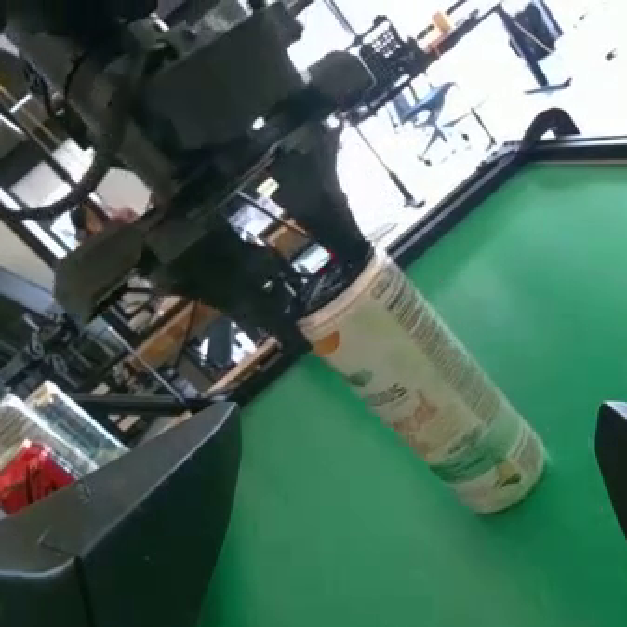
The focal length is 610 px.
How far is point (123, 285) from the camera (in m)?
0.24
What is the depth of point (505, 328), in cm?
49.8
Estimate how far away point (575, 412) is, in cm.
36.6
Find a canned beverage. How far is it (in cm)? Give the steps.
Location: (425, 389)
Endpoints: (391, 425), (471, 355)
Size in pixels = sqrt((471 - 391)^2 + (425 - 355)^2) = 106 px
Physical size: about 5.4 cm
Depth = focal length * physical size / size in pixels = 610 * 5.4 / 106 = 31.1 cm
